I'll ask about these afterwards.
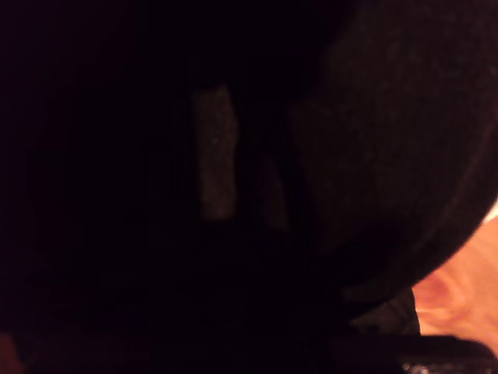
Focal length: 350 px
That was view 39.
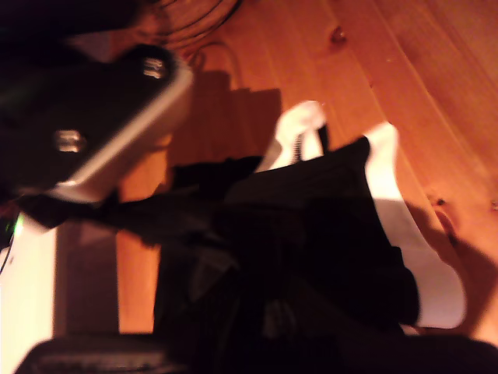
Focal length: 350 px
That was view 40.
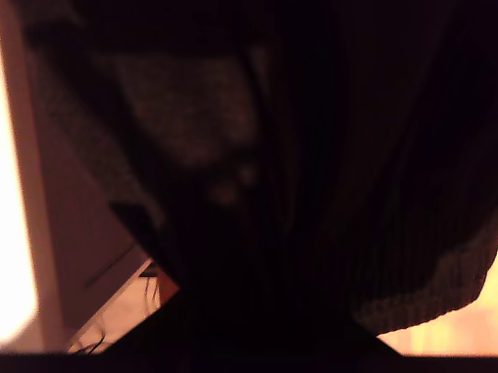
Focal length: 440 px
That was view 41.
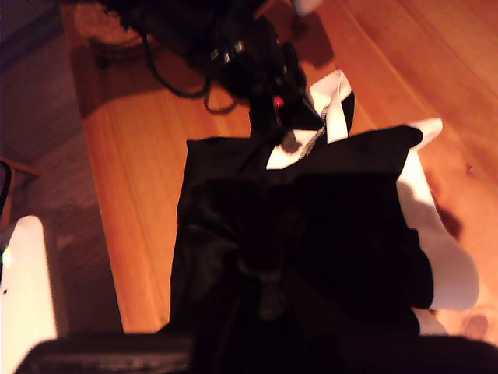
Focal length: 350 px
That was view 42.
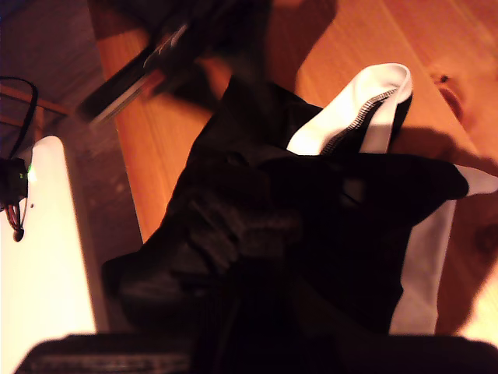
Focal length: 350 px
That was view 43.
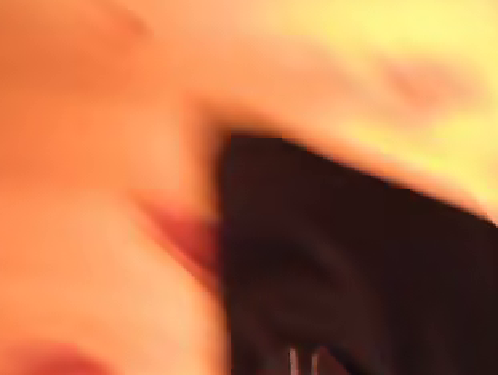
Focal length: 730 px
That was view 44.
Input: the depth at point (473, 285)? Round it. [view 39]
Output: approx. 17 cm
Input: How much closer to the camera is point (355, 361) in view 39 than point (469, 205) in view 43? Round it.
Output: 22 cm
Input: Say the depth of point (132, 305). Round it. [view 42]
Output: approx. 37 cm
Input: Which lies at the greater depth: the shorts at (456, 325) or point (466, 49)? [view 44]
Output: point (466, 49)
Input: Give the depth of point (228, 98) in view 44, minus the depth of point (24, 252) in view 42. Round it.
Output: -6 cm
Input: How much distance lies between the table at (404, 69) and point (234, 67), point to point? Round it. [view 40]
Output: approx. 20 cm
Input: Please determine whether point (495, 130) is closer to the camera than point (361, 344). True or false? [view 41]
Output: false
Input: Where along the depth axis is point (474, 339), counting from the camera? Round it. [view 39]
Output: approx. 17 cm
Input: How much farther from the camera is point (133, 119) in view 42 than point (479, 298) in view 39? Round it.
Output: 29 cm
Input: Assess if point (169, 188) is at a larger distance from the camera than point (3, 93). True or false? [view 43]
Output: false
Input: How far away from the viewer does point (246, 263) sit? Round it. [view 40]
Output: approx. 12 cm
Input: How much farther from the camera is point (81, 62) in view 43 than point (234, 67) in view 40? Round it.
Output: 126 cm
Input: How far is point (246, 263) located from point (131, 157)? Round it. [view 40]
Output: approx. 6 cm
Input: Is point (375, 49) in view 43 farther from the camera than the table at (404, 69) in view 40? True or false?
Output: false
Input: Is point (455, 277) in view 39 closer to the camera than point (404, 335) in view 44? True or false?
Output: true
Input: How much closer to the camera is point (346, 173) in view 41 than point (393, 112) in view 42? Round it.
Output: 20 cm
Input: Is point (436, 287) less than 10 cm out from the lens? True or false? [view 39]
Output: false
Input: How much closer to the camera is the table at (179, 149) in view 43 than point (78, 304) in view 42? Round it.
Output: 94 cm
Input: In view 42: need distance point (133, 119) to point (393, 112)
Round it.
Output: approx. 32 cm
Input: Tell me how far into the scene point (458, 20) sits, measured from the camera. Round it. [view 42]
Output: approx. 37 cm
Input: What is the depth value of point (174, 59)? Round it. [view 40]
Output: approx. 15 cm
